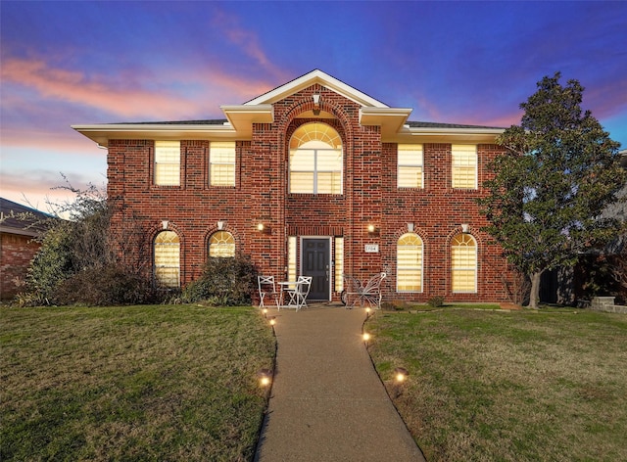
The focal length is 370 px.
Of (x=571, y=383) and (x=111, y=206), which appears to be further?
(x=111, y=206)

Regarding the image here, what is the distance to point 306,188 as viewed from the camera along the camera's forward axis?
12.6 meters

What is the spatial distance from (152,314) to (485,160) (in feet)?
39.0

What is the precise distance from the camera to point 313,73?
37.6ft

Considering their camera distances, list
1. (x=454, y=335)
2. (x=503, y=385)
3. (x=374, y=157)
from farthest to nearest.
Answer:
1. (x=374, y=157)
2. (x=454, y=335)
3. (x=503, y=385)

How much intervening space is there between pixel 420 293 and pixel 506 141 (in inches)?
230

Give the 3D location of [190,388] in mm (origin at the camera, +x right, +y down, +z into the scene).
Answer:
(-1593, 2037, 4816)

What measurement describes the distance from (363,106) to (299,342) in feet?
25.4

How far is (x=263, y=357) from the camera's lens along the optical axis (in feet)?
19.9

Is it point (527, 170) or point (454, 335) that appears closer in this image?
point (454, 335)

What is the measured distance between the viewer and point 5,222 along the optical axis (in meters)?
12.5

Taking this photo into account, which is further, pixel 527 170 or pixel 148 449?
pixel 527 170

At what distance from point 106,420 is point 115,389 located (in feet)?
3.00

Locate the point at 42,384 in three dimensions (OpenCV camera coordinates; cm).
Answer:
(-357, 202, 489)

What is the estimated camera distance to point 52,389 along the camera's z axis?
4.73 m

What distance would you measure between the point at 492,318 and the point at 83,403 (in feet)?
29.3

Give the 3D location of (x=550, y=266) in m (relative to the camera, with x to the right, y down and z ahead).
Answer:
(7.41, 1.12, 11.64)

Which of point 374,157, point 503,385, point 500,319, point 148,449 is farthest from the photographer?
point 374,157

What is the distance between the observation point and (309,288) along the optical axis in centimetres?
1150

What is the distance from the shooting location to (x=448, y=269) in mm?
13117

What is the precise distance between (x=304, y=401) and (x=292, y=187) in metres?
8.71

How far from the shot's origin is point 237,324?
827cm

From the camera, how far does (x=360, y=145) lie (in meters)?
11.5
